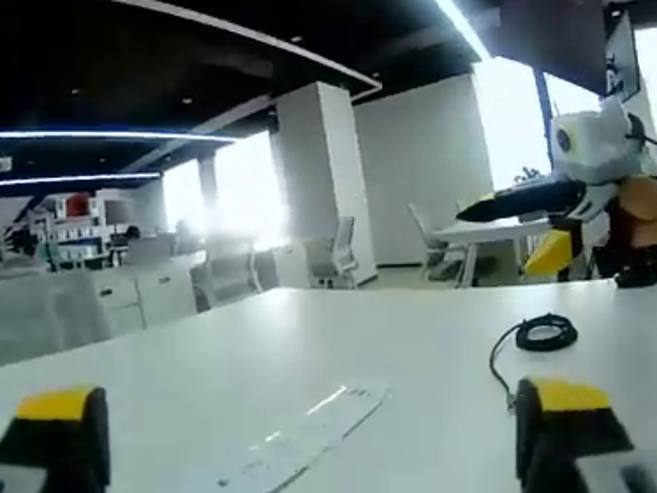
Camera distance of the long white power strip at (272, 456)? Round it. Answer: Approximately 29 cm.
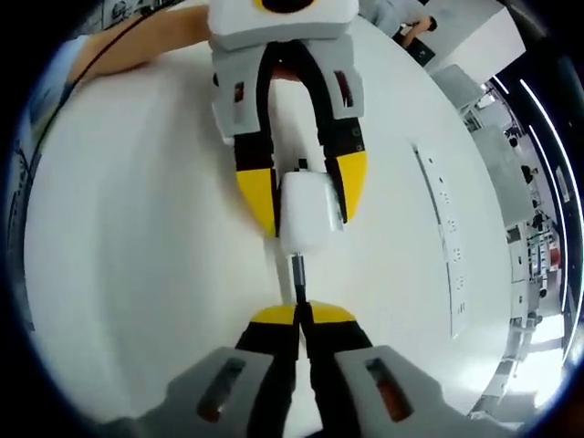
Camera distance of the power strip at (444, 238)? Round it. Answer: Approximately 21 cm.
